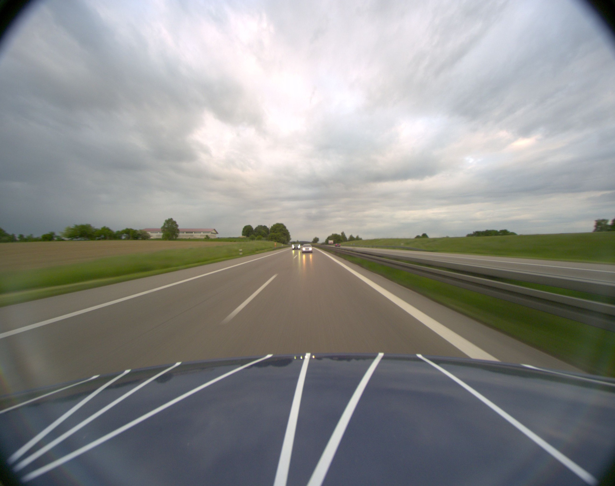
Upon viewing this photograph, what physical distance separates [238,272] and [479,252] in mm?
28975

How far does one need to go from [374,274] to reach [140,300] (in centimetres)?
929

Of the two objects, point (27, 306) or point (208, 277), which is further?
point (208, 277)

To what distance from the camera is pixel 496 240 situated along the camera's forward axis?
30.4 m

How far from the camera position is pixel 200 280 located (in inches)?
413

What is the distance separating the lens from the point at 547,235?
27.6 m

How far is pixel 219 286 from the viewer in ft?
28.7

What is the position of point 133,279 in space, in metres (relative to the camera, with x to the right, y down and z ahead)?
(-8.94, 1.72, 11.00)

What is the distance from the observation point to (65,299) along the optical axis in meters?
7.28

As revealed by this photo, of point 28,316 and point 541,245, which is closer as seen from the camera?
point 28,316

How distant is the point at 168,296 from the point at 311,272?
6.91 metres

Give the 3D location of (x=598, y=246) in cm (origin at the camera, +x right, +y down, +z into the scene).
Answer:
(2462, 6, 1835)

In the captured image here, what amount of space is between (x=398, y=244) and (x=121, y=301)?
55012 mm

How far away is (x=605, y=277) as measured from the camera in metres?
10.1

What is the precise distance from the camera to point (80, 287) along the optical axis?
8.80 metres

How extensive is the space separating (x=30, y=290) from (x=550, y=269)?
25.5 m

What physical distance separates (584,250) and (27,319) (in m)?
33.9

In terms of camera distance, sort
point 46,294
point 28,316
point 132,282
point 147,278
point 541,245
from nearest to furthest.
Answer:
point 28,316, point 46,294, point 132,282, point 147,278, point 541,245

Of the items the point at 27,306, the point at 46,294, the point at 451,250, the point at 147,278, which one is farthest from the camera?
the point at 451,250

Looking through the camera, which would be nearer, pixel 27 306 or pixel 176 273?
pixel 27 306

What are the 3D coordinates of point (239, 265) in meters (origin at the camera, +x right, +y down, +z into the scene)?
(-5.46, 1.60, 17.09)

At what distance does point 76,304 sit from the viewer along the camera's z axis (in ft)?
21.7

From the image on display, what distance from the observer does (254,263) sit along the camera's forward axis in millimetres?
19234
